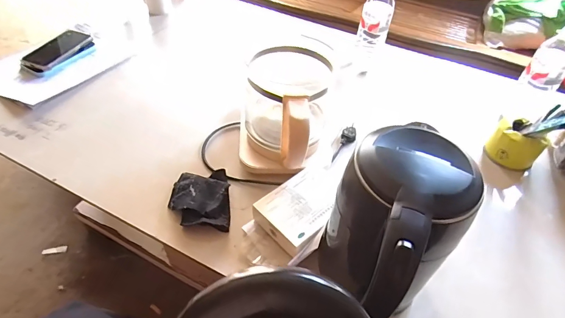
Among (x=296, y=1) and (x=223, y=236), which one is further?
(x=296, y=1)

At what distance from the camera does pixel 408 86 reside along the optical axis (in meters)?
0.896

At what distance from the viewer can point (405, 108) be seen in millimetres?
851

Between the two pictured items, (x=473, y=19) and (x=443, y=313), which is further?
(x=473, y=19)

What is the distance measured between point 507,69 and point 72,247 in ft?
4.644

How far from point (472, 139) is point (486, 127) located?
0.051m

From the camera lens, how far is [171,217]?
57.1cm

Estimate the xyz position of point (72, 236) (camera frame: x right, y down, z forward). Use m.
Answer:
(-0.626, 0.231, 1.050)

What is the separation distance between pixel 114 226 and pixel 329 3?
121.8 cm

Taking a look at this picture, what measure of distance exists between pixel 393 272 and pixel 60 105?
29.78 inches

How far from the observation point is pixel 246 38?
106.5 cm

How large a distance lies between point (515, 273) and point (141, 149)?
26.72 inches

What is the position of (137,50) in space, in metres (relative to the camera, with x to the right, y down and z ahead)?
(-0.396, -0.298, 0.968)

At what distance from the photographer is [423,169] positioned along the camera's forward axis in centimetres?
34.9

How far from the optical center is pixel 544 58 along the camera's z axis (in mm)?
717

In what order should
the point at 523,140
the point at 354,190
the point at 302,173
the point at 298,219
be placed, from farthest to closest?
the point at 523,140 > the point at 302,173 > the point at 298,219 > the point at 354,190

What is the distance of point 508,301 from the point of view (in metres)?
0.520

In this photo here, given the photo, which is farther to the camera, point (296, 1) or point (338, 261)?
point (296, 1)

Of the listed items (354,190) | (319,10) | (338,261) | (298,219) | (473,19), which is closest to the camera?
(354,190)

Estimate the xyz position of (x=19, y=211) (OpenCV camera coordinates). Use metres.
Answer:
(-0.807, 0.161, 1.082)

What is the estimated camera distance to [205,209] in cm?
56.7

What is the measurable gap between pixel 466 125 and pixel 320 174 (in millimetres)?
426

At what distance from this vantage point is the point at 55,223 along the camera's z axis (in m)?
1.054
